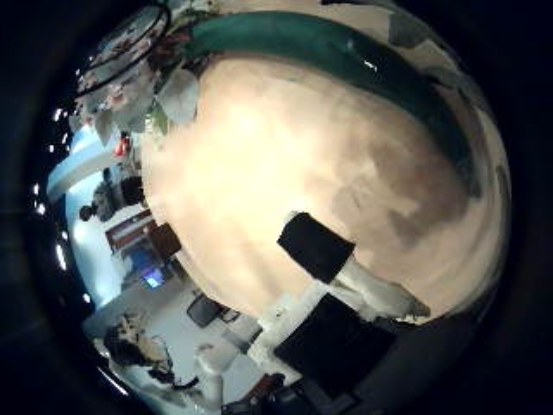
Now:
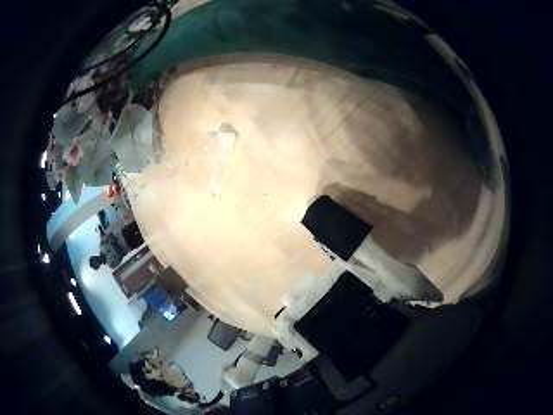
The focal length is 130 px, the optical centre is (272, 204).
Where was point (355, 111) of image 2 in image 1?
moved
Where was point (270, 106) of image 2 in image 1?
moved
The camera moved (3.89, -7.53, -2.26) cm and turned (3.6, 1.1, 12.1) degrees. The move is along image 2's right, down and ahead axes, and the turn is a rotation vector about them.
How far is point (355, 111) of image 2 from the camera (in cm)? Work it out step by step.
Same point in image 1: it moved, so can't triangulate
Depth by eye: about 4.1 cm
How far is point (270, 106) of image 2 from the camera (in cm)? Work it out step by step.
Same point in image 1: it moved, so can't triangulate
Depth by eye: about 5.3 cm
